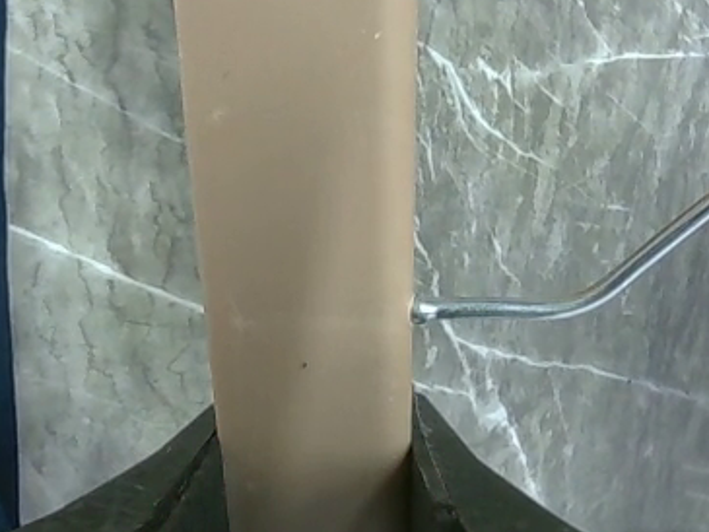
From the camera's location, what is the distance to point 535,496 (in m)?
0.364

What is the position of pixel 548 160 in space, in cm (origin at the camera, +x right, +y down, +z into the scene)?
(7.7, -4.2, 30.6)

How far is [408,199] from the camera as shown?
9.9cm

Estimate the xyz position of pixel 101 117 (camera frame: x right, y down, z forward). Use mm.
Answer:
(-64, -38, 196)

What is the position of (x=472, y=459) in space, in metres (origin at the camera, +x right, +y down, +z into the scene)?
(0.016, 0.026, 0.103)

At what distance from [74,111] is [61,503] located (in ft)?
0.362

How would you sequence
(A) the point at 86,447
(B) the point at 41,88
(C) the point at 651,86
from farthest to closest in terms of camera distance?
(C) the point at 651,86 > (A) the point at 86,447 > (B) the point at 41,88

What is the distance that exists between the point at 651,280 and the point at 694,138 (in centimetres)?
7.0

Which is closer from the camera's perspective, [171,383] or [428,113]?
[171,383]

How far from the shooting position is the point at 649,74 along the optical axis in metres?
0.332

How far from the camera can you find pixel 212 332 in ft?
0.340

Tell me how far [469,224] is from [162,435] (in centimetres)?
13.5

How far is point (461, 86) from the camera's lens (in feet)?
0.879

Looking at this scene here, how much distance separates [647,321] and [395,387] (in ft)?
1.025

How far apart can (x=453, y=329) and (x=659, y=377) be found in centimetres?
16.9

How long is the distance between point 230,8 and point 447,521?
0.204 ft

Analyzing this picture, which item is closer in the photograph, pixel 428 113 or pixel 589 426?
pixel 428 113

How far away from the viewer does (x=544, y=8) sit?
28.3 cm

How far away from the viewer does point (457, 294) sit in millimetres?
294

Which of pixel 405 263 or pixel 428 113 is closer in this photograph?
pixel 405 263

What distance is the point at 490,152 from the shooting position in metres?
0.285

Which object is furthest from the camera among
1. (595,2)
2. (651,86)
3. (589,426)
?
(589,426)

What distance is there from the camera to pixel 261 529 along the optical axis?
0.113 m
